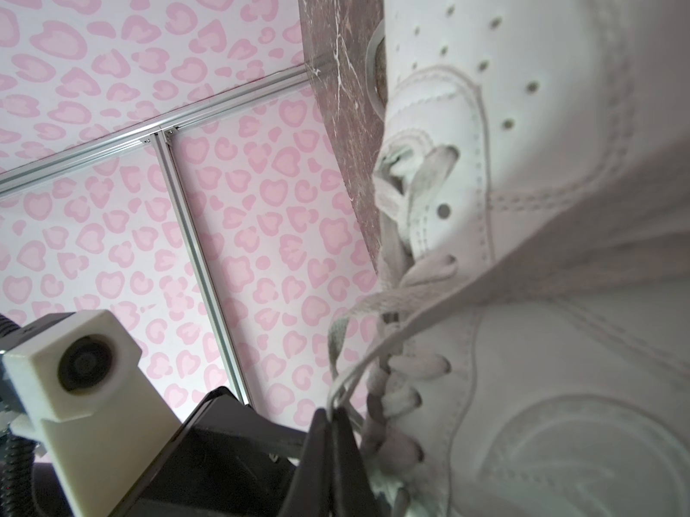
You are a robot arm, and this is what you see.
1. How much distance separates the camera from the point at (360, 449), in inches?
3.9
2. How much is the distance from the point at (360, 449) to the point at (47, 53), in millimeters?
727
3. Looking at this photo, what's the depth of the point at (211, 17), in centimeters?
51.0
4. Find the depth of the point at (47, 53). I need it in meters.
0.457
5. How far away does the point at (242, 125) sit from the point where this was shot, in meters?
0.728
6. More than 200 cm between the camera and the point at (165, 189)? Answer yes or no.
No
